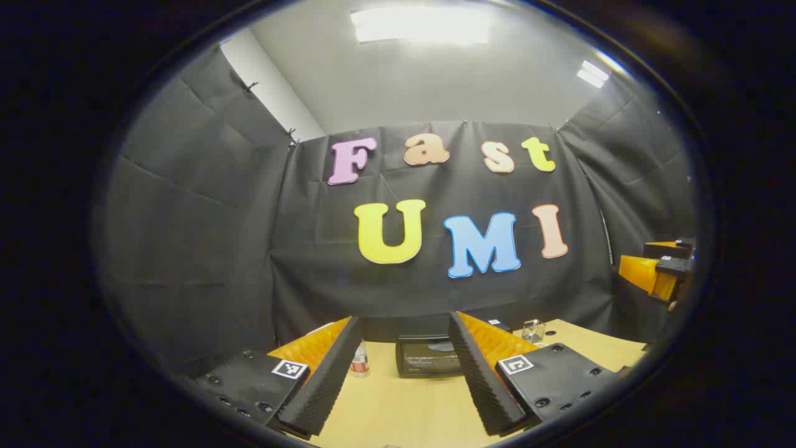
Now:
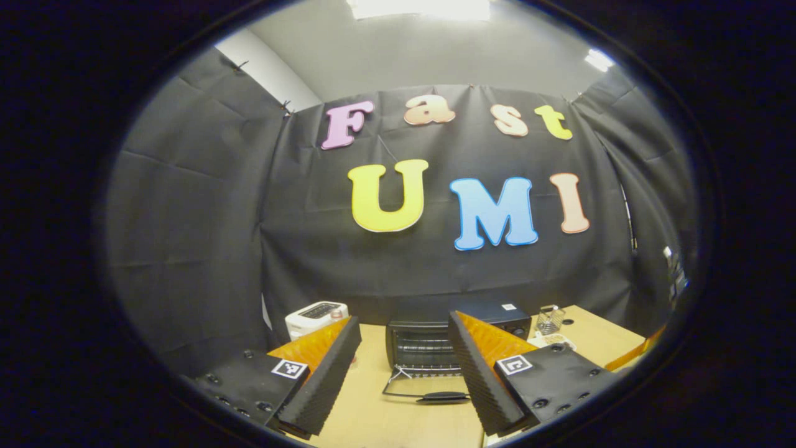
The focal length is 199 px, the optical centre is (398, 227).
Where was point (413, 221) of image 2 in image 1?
[413, 255]
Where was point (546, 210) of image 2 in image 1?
[528, 240]
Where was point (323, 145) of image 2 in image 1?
[330, 181]
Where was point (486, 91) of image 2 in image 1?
[478, 127]
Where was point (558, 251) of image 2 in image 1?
[539, 274]
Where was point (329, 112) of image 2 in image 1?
[334, 146]
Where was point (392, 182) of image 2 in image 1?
[393, 219]
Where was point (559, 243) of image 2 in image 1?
[540, 267]
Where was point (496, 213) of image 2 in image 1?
[484, 245]
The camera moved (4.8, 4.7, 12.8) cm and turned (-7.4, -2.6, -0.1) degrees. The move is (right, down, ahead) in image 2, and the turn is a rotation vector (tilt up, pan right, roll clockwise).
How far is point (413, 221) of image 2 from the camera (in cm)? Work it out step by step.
In image 1: (413, 255)
Lens distortion: small
With the camera's turn undone = (413, 255) rotated by (7.4, 2.6, 0.1) degrees = (422, 229)
Shift in x = 422 − 413 = 9 px, too small to triangulate
Depth by eye ≈ 77.1 cm
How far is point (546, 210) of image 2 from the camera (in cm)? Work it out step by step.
In image 1: (528, 240)
Lens distortion: too large to triangulate
Depth by eye ≈ 66.7 cm
